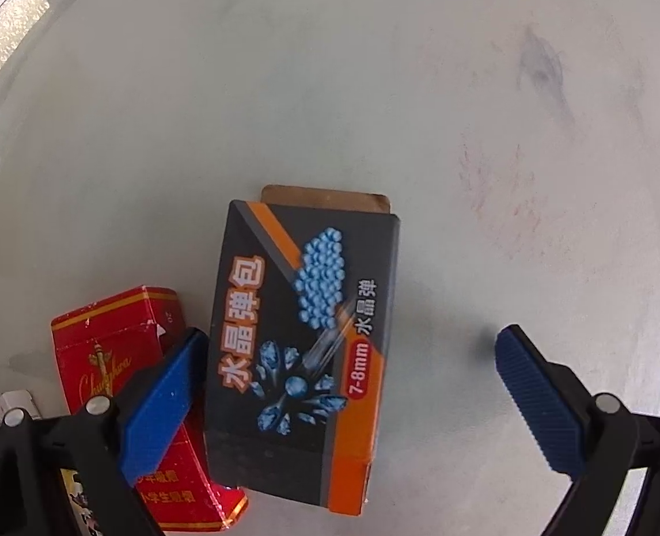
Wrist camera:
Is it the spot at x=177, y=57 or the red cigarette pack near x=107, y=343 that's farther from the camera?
The spot at x=177, y=57.

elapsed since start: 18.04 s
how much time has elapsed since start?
18.04 s

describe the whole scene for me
Two small printed boxes, one mostly black and one red, lie on a pale, slightly stained surface. Two dark gripper fingers with blue pads reach in from the bottom left and right, and the left one overlaps the red box.

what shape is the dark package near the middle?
a rectangular box

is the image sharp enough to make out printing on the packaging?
Yes, the larger printing is readable, though the image is a little soft overall.

